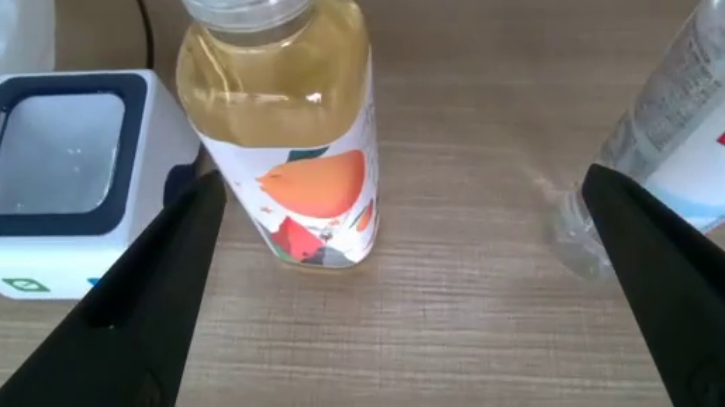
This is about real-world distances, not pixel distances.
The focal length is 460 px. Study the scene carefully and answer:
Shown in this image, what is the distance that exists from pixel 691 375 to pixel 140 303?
0.100m

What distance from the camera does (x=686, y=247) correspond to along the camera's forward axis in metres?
0.088

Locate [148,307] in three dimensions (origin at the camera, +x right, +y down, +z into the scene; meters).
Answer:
(-0.039, 0.019, 0.082)

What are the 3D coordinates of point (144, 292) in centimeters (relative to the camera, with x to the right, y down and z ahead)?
(-4.1, 1.7, 8.4)

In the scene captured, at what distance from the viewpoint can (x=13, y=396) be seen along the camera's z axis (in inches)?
2.50

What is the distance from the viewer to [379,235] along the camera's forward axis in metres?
0.275

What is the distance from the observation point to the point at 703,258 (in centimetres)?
8.4

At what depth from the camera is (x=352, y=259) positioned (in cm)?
26.0

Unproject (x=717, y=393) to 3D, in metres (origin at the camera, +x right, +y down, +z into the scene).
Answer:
(0.059, 0.032, 0.074)

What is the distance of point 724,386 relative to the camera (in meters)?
0.072

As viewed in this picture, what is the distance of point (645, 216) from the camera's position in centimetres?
9.6

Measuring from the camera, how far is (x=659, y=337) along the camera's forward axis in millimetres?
88

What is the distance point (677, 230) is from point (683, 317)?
0.061 ft

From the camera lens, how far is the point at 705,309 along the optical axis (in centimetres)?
7.6
